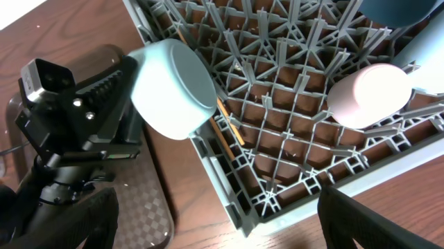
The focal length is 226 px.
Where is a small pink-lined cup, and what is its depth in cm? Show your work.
Position in the image: (367, 93)
Opposite edges: (357, 71), (382, 119)
Size in the image = sqrt((382 - 357)^2 + (119 - 71)^2) = 54 px
Actual size: about 6.2 cm
Depth = focal length * actual size / size in the image = 226 * 6.2 / 54 = 25.9 cm
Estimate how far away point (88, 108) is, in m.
0.206
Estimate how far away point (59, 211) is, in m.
0.217
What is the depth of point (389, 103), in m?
0.239
